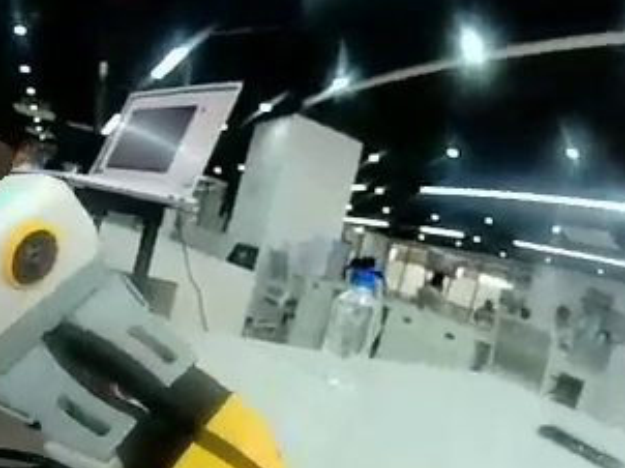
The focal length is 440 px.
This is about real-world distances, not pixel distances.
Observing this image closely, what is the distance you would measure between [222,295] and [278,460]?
201.0cm

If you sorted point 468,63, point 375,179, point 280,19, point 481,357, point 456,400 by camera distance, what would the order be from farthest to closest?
1. point 375,179
2. point 468,63
3. point 481,357
4. point 280,19
5. point 456,400

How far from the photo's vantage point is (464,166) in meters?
5.31

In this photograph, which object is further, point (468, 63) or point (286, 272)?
point (286, 272)

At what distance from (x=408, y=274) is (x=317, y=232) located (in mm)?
1268

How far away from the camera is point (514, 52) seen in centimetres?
278.9

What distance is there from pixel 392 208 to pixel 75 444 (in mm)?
5606

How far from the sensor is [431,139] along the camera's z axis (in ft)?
16.70

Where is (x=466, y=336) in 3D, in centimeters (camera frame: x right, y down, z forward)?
(99.1, 60.2, 258.3)

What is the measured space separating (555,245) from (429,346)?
3.62 metres

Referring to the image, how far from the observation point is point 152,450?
0.15m

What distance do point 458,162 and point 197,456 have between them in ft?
18.29

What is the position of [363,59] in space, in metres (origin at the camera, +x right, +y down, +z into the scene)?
(0.537, -1.611, 3.847)

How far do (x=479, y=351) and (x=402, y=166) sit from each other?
352.5 centimetres

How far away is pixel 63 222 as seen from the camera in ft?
0.47

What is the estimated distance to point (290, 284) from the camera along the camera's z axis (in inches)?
178.89

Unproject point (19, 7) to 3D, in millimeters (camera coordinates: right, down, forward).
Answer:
(-2644, -2349, 3152)

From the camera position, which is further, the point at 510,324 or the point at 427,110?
the point at 427,110

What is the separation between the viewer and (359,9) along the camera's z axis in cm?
314.3

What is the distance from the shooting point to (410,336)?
9.353ft

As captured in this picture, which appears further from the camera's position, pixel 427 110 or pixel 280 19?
pixel 427 110

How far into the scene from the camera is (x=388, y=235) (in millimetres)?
5593

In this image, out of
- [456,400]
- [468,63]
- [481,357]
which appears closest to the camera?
[456,400]
